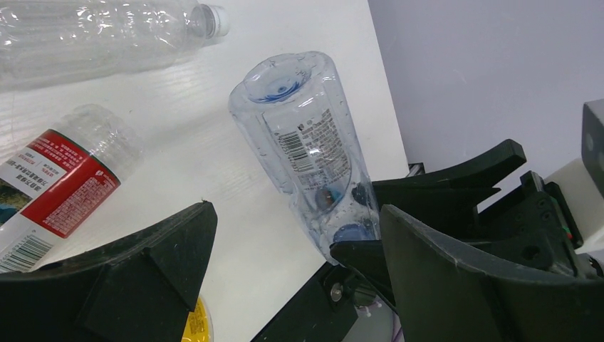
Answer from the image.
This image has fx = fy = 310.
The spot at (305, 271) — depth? About 46 cm.
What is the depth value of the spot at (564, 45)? About 49 cm.
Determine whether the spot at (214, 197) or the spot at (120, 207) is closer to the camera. The spot at (120, 207).
